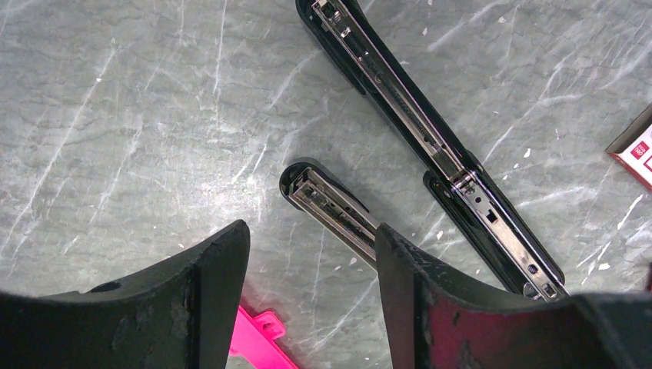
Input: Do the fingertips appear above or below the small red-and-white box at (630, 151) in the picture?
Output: below
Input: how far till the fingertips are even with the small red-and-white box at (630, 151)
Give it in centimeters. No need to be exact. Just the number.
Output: 8
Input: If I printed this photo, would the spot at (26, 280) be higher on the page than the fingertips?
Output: no
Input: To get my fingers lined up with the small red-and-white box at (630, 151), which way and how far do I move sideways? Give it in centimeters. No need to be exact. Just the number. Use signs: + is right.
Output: 21
